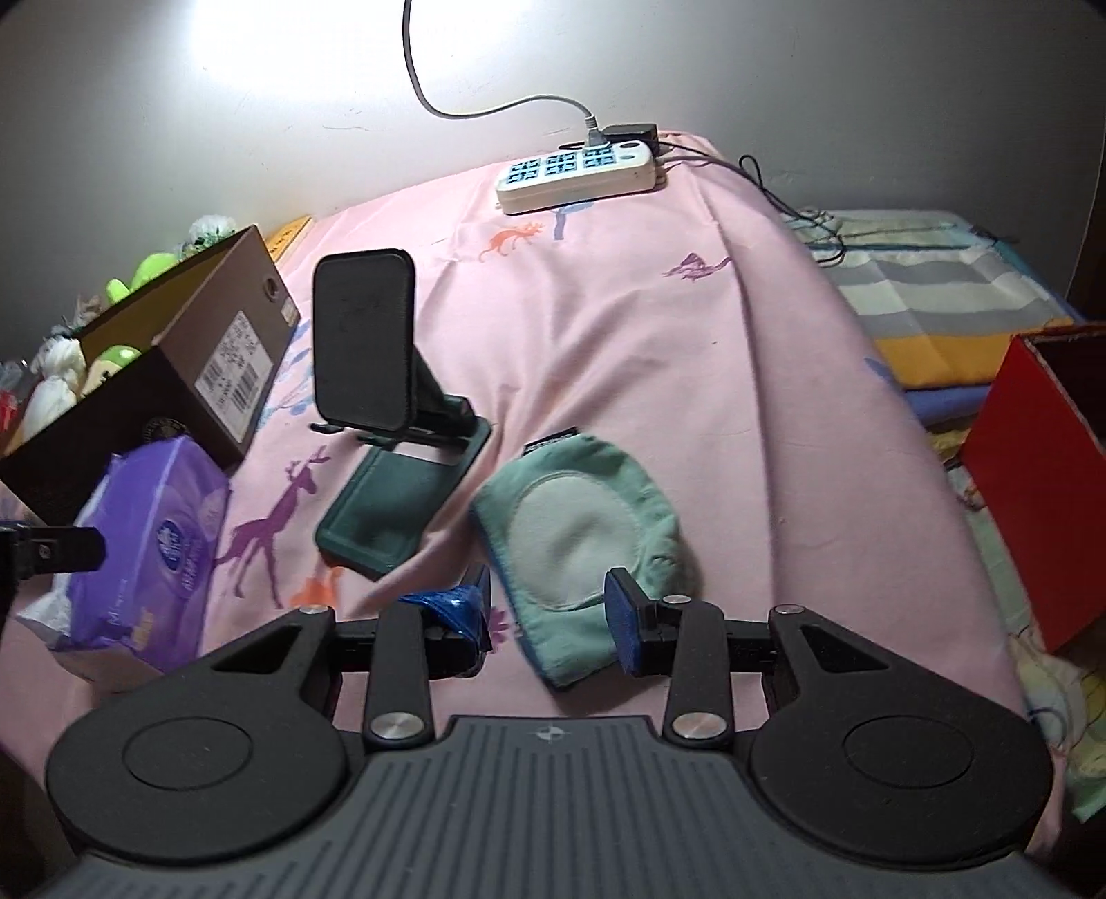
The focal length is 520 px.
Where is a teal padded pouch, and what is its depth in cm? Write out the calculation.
Pixel: (574, 510)
Endpoints: (502, 584), (677, 518)
Apparent span = √((677 - 502)² + (584 - 518)²) = 187 px
True span ≈ 8.0 cm
Distance from the camera = focal length · true span / apparent span = 520 · 8.0 / 187 = 22.2 cm
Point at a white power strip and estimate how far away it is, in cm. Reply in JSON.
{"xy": [570, 176], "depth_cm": 47.0}
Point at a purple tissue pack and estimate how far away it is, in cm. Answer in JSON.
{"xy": [159, 503], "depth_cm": 23.5}
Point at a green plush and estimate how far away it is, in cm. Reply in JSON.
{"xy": [155, 263], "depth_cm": 64.1}
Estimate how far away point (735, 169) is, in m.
0.502
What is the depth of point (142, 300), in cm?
40.7
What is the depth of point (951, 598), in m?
0.169
